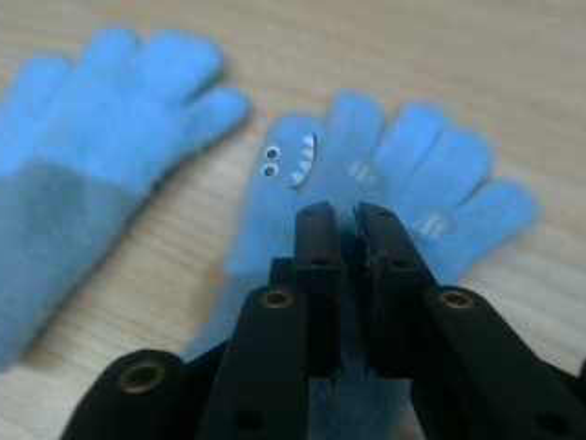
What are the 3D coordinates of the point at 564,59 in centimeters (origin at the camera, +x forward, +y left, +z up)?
(16.0, -11.3, 6.6)

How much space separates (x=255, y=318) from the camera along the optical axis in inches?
2.63

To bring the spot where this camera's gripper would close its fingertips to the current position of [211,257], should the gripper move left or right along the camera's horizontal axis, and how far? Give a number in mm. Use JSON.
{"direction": "left", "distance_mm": 38}

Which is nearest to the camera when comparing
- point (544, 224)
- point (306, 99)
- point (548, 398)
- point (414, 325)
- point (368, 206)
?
point (548, 398)

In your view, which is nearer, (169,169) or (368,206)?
(368,206)

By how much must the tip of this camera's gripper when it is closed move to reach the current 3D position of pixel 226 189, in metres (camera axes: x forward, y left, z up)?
(0.029, 0.035, 0.017)

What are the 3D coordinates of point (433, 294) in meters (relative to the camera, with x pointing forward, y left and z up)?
(0.072, -0.026, -0.014)

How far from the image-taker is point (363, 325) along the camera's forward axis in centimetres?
8.3

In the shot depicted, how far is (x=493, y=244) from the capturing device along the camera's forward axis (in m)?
0.12

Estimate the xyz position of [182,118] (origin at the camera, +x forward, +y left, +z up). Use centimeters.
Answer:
(14.0, 3.9, 3.6)

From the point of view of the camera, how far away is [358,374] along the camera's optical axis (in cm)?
8.8

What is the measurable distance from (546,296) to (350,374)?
0.255 feet

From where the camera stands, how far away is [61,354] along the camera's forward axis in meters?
0.12

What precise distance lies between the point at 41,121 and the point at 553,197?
18.2 cm

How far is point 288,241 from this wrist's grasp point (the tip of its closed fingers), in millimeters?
13

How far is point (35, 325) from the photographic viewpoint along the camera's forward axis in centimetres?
11.2

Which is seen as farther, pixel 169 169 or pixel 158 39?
pixel 158 39

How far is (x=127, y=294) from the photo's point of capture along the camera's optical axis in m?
0.13

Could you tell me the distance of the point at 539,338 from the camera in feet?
0.39

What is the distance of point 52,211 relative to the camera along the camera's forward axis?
4.75 inches

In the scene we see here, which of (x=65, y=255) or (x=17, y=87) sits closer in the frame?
(x=65, y=255)

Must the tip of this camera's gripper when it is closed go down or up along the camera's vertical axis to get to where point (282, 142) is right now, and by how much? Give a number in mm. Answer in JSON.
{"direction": "up", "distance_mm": 33}

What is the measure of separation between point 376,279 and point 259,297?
0.02m

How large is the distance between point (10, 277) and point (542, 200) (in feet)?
0.56

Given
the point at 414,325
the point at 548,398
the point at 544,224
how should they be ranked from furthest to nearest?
the point at 544,224
the point at 414,325
the point at 548,398

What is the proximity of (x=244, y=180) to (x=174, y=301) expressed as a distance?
46 mm

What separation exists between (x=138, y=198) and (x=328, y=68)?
0.09 m
